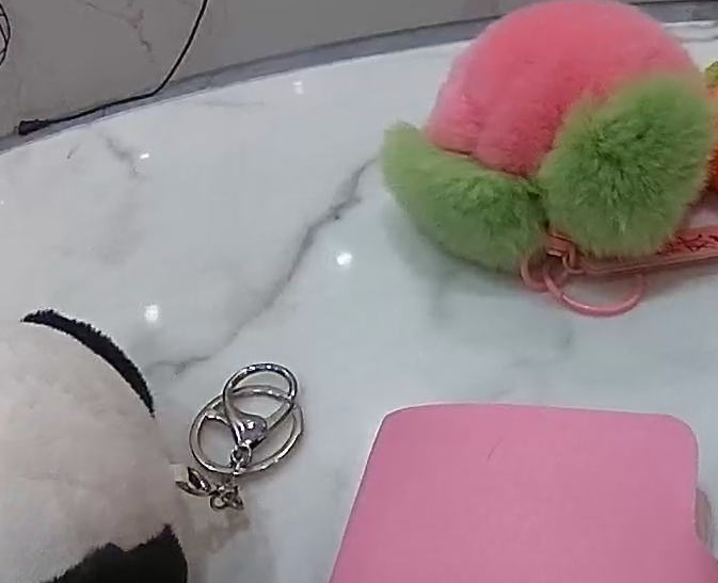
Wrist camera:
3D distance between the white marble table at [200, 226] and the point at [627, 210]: 0.15 m
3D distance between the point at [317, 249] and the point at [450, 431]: 0.11 m
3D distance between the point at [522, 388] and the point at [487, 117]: 0.07 m
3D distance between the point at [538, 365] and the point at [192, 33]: 1.22 m
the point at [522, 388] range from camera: 0.20 m
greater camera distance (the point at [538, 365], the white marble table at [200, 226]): The white marble table at [200, 226]
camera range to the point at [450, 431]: 0.16 m
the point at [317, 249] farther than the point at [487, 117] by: 0.05 m
